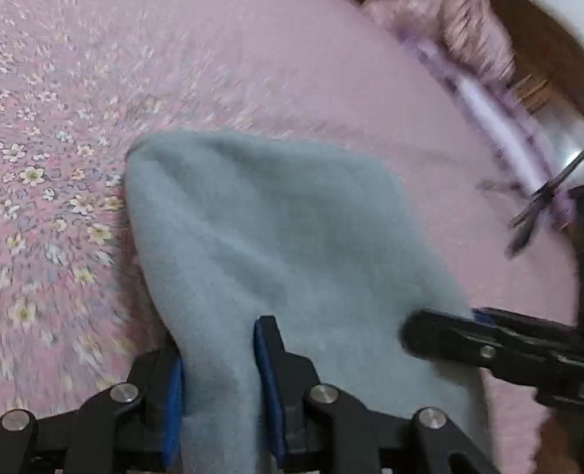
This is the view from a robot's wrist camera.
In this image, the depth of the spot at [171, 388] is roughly 8.0 centimeters.
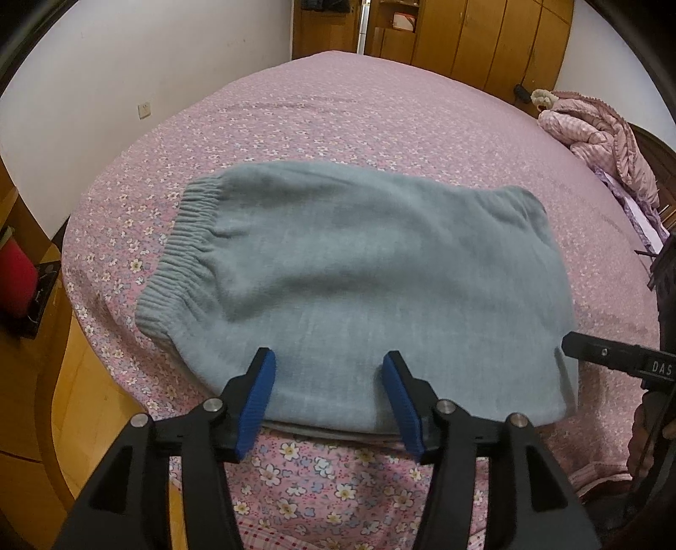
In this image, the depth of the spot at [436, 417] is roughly 7.0 centimeters.
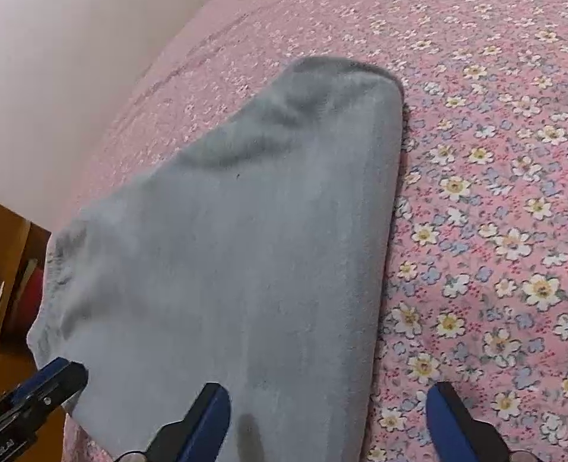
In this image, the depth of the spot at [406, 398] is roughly 10.5 centimeters.
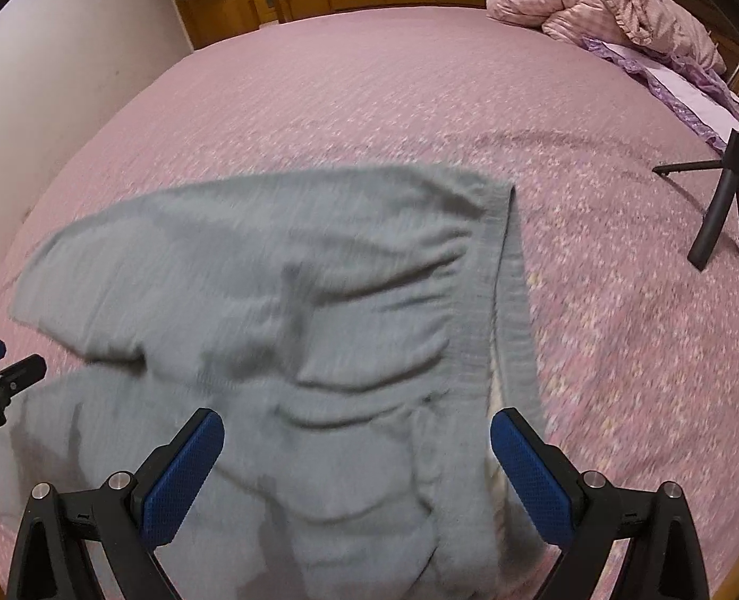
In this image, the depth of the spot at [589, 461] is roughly 12.5 centimeters.
